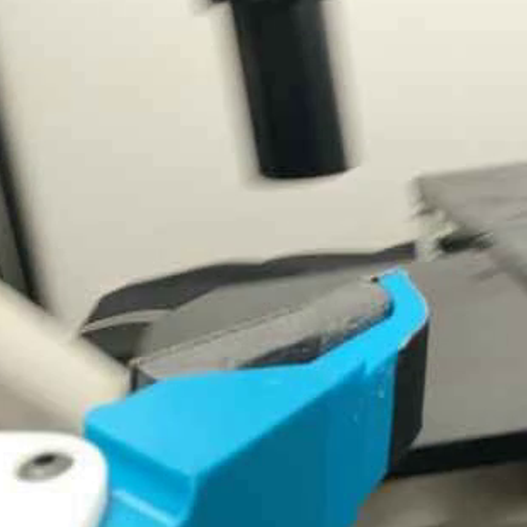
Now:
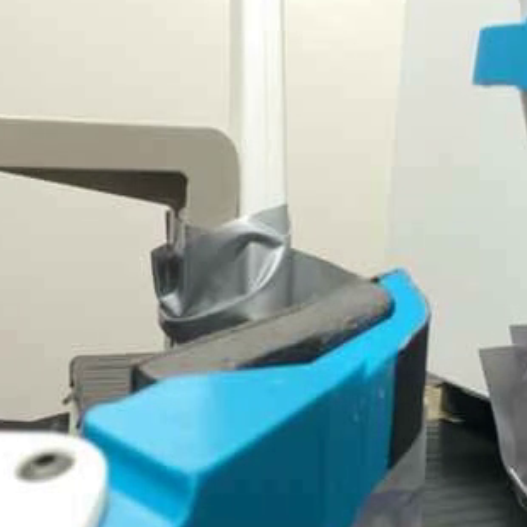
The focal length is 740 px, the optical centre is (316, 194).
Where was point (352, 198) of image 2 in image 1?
out of view
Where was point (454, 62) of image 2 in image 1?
out of view
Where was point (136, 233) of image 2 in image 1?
[431, 70]
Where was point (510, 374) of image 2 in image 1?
out of view
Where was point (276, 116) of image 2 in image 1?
out of view
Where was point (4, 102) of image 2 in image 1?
out of view
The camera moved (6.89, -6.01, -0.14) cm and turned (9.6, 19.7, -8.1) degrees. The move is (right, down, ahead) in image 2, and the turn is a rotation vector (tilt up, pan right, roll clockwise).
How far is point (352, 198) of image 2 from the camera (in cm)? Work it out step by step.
In image 1: out of view, so can't triangulate
Estimated depth ≈ 122.4 cm
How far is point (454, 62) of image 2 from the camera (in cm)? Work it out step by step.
In image 1: out of view, so can't triangulate
Estimated depth ≈ 63.9 cm
